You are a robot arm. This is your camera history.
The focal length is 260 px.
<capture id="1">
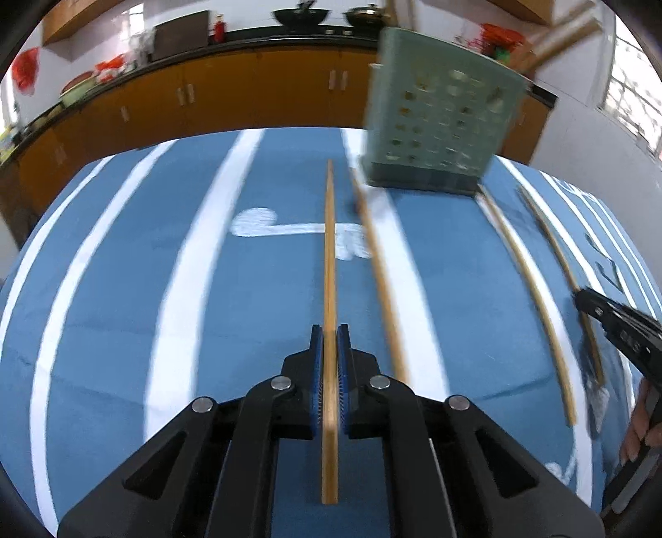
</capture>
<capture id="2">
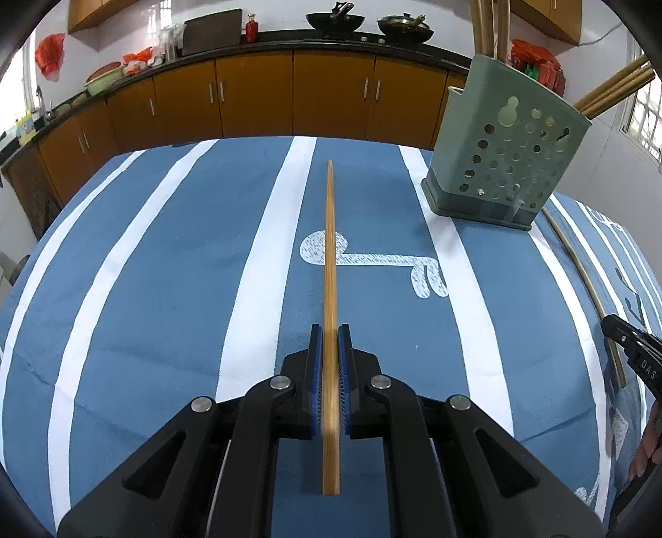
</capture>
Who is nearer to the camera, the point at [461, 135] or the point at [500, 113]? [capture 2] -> the point at [500, 113]
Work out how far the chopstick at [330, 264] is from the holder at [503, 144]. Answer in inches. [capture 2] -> ~6.4 inches
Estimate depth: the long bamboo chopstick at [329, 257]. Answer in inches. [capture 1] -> ~6.2 inches
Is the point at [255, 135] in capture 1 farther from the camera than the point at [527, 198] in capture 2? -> yes
